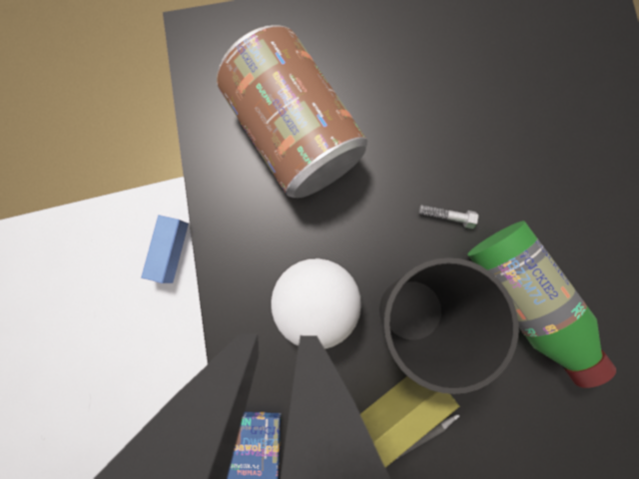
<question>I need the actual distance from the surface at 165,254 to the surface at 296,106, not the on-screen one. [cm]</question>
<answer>Approx. 15.5 cm</answer>
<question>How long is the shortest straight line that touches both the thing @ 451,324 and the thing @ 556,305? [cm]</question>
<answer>Approx. 2.9 cm</answer>
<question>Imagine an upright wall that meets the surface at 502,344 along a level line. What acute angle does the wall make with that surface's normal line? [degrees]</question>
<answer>Approx. 83°</answer>
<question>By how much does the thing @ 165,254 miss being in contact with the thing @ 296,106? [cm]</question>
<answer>Approx. 8.4 cm</answer>
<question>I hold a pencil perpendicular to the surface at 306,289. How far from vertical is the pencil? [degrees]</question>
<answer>Approx. 23°</answer>
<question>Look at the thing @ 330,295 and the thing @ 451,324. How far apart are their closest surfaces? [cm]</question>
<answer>Approx. 1.5 cm</answer>
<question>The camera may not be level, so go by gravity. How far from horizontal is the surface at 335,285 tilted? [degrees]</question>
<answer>Approx. 37°</answer>
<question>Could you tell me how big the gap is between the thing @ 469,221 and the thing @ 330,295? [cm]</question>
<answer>Approx. 8.3 cm</answer>
